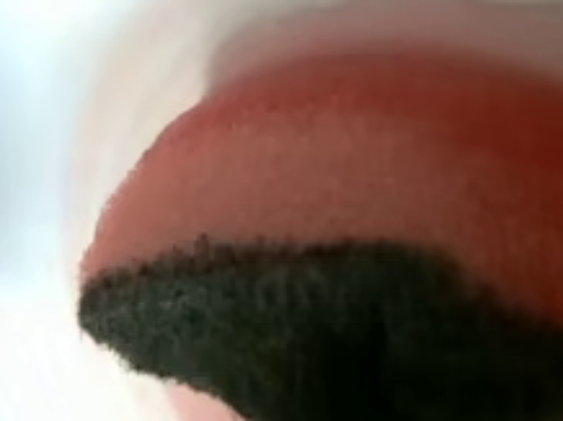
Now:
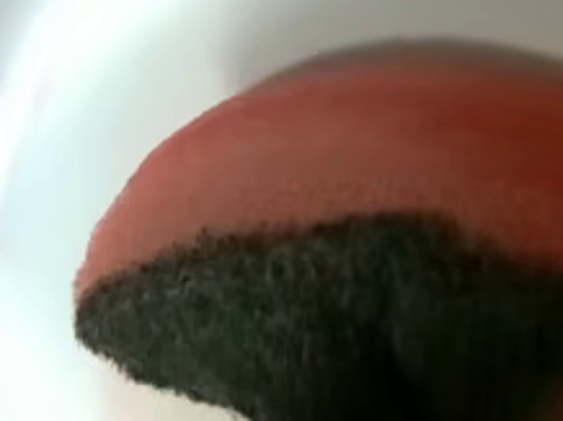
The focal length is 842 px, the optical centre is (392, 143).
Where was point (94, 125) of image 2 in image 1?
out of view
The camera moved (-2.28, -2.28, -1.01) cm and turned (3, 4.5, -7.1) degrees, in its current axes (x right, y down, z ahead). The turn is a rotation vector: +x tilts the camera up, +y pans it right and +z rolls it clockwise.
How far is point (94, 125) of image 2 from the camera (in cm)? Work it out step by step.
In image 1: out of view, so can't triangulate
Estimated depth ≈ 10.8 cm
